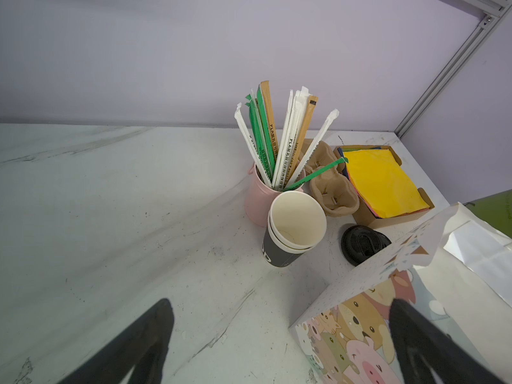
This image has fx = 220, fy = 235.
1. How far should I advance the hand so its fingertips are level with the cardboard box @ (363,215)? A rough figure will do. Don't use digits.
Fourteen inches.
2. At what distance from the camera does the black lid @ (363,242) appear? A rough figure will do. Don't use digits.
Eighteen inches.
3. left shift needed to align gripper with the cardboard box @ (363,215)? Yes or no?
No.
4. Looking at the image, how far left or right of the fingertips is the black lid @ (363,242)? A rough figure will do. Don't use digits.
Right six inches.
